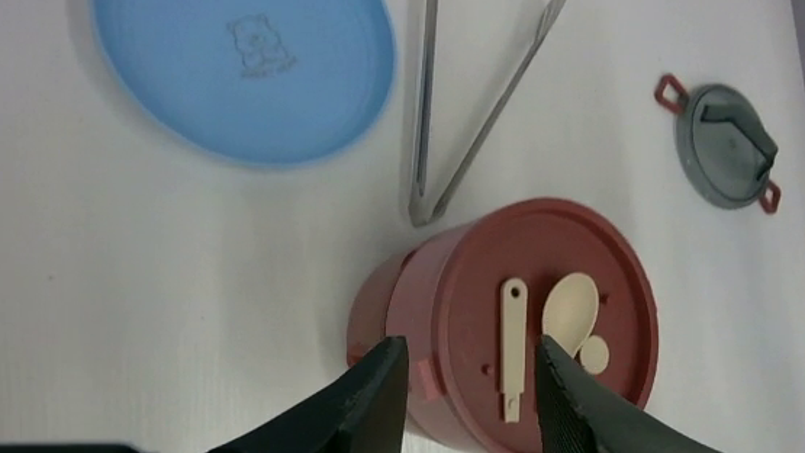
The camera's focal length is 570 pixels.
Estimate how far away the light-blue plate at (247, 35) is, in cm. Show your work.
Real size ≈ 19.6 cm
Edge pixels: (102, 46), (393, 46)
Apparent size = 393 - 102 = 291 px
Depth = focal length * real size / apparent size = 570 * 19.6 / 291 = 38.4 cm
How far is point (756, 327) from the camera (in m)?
0.640
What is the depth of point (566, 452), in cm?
9.9
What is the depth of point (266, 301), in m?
0.390
